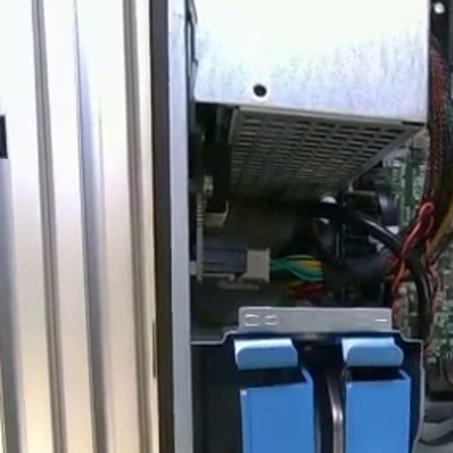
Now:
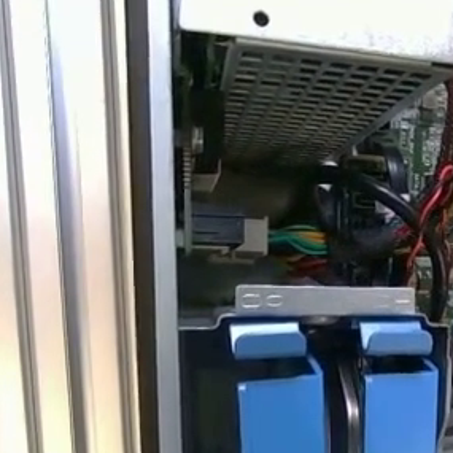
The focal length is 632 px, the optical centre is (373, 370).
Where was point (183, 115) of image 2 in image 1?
[196, 166]
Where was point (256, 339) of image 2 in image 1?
[256, 352]
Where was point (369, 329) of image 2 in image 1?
[349, 344]
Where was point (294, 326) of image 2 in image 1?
[288, 341]
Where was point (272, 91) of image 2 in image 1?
[272, 143]
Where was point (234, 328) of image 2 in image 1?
[237, 343]
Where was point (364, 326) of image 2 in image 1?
[345, 341]
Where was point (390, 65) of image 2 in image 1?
[368, 124]
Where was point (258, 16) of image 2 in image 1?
[257, 89]
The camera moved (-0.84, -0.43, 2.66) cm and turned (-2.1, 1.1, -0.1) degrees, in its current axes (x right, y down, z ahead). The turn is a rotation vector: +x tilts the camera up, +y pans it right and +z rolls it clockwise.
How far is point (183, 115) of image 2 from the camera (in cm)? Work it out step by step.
Same point in image 1: (196, 166)
Lens distortion: small
Without the rotation = (196, 166) rotated by (2.1, -1.1, 0.1) degrees = (181, 139)
Disparity in y = 139 - 115 = 24 px
Pixels from centre = 139 - 370 = -231 px
Depth = (focal length * move down - pixels from centre * move ahead) / disparity = (632 * (-0.43) - (-231) * 2.66) / 24 = (-271.76 - (-614.46)) / 24 = 342.7 / 24 = 14.3 cm
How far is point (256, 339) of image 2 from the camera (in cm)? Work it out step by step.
Same point in image 1: (256, 352)
Lens distortion: small
Without the rotation = (256, 352) rotated by (2.1, -1.1, 0.1) degrees = (243, 328)
Disparity in x = 243 - 256 = -13 px
Pixels from centre = 243 - 373 = -130 px
Depth = (focal length * move right - pixels from centre * move ahead) / disparity = (632 * (-0.84) - (-130) * 2.66) / (-13) = (-530.88 - (-345.8)) / (-13) = -185.08 / (-13) = 14.2 cm
